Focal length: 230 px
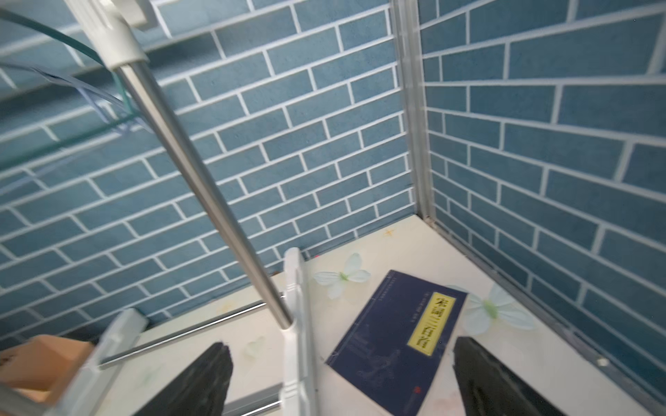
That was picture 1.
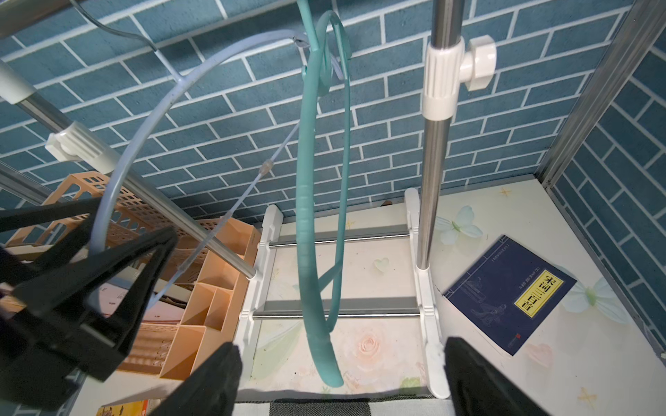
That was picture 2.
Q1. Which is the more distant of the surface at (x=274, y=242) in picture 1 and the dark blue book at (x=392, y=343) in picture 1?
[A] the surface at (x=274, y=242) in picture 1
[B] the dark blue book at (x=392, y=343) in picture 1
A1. [A]

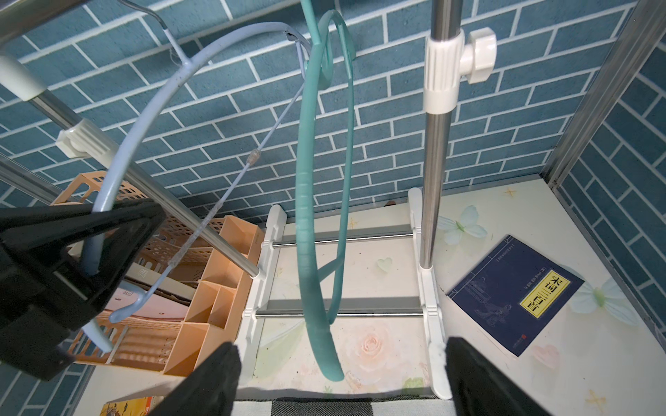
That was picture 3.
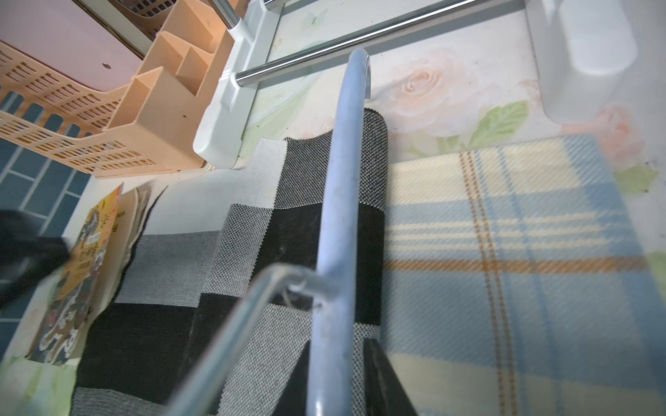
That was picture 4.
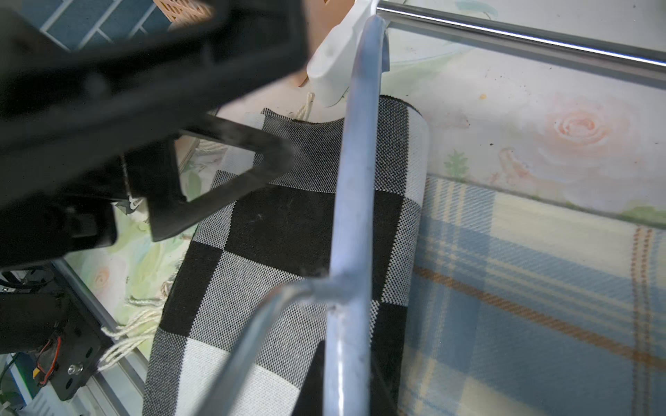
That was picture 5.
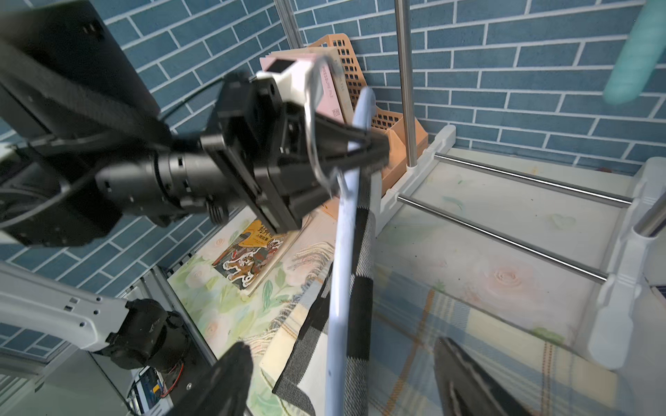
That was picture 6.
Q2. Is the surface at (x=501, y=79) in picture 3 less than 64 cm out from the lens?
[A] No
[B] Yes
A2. [B]

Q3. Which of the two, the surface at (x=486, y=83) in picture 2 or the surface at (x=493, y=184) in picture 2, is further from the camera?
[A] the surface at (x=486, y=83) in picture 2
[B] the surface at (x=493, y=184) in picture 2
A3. [B]

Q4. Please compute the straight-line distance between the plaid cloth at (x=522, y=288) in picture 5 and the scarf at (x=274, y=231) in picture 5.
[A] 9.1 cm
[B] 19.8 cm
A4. [B]

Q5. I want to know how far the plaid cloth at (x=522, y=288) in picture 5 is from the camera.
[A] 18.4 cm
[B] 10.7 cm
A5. [A]

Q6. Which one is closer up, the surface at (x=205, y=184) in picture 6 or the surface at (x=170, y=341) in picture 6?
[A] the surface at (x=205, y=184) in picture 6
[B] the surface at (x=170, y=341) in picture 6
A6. [A]

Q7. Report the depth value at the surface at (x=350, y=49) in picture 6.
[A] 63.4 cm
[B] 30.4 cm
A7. [A]

